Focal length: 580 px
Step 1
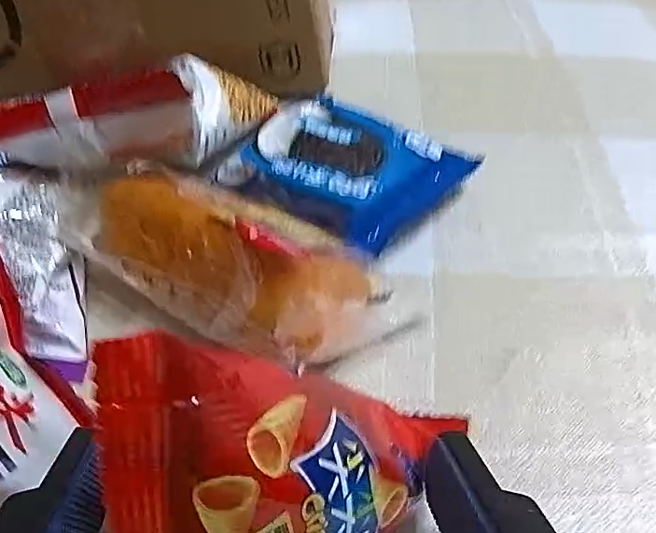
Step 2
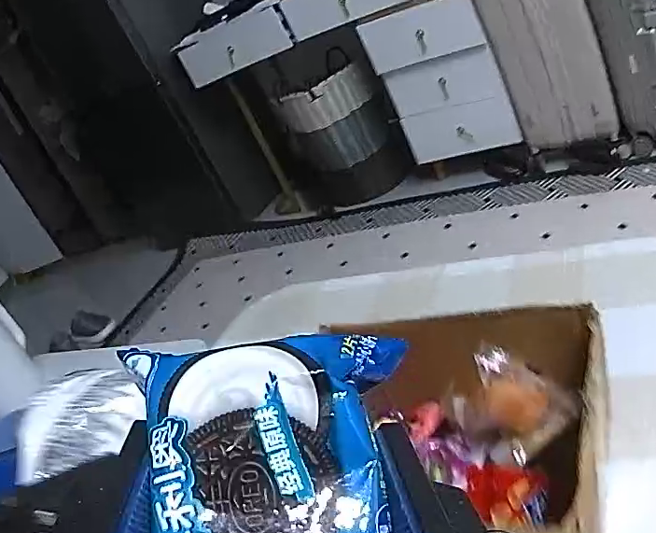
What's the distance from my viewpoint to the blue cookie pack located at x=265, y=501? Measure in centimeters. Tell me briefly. About 9.4 cm from the camera.
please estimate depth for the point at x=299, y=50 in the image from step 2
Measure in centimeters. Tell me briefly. Estimated at 198.0 cm.
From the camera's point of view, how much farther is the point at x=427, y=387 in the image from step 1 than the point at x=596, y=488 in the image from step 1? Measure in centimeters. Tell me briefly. 2.6 cm, approximately.
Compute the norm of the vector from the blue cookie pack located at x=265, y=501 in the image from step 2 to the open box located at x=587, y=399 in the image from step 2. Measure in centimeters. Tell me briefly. Straight line: 20.5 cm.
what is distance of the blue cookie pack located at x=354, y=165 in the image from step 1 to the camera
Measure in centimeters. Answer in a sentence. The depth is 18.2 cm.
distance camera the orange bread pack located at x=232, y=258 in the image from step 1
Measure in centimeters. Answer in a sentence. I'd say 13.8 cm.
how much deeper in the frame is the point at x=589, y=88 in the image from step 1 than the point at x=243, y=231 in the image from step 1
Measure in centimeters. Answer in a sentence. That's about 10.4 cm.
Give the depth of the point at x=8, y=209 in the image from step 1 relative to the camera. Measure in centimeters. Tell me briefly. 17.1 cm from the camera.
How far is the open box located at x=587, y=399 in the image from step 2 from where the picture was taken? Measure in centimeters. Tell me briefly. 24.7 cm.
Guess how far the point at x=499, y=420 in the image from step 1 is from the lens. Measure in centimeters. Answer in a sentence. It's 14.3 cm away.
